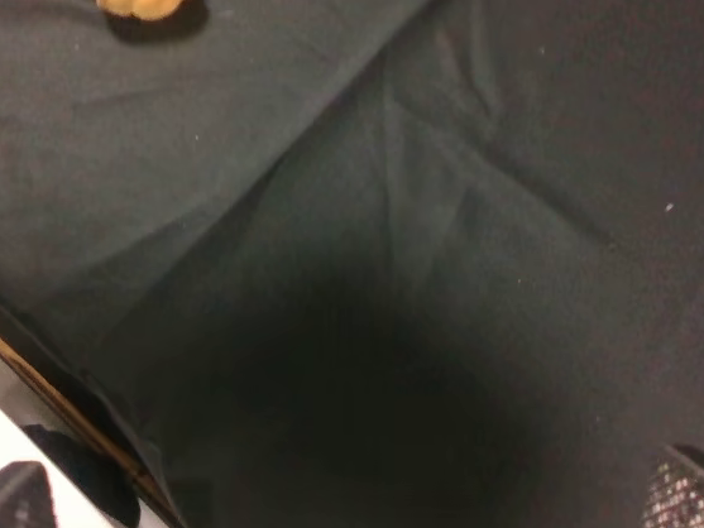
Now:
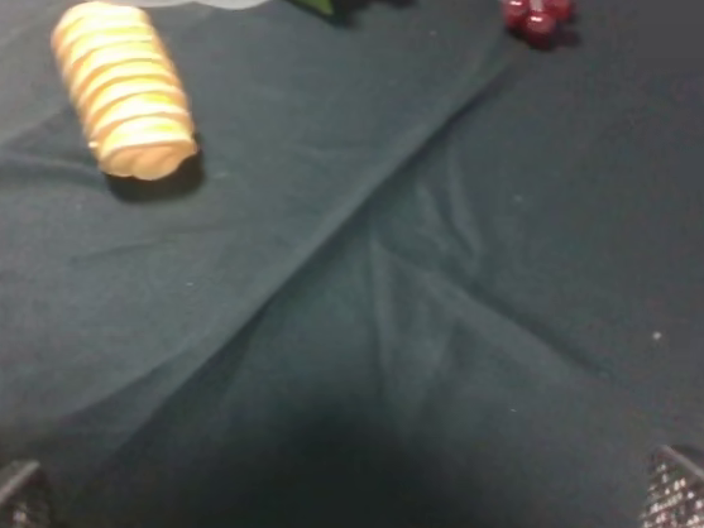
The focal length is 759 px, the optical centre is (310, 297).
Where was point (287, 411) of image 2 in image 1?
[296, 273]
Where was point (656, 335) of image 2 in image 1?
[669, 206]
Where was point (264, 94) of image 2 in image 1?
out of view
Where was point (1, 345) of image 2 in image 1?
[10, 196]
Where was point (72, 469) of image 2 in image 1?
[89, 323]
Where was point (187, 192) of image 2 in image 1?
[190, 33]
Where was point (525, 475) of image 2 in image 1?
[522, 342]
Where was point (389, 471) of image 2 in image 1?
[393, 335]
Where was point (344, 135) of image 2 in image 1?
out of view
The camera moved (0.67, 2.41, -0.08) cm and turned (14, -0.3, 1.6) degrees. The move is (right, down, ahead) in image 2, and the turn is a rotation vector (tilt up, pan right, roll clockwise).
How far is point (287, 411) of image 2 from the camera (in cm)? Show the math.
In image 1: (296, 273)
Lens distortion: small
Corrected for the turn = (296, 273) rotated by (-14, 0.3, -1.6) degrees = (302, 461)
Disparity in y = 461 - 411 = 50 px
Pixels from centre = 461 - 297 = 164 px
Depth = (focal length × move down - pixels from centre × move ahead) / disparity = (759 × 2.41 - 164 × (-0.08)) / 50 = (1829.19 - (-13.12)) / 50 = 1842.31 / 50 = 36.8 cm
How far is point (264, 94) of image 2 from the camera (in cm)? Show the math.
In image 1: out of view, so can't triangulate
Estimated depth ≈ 48.0 cm
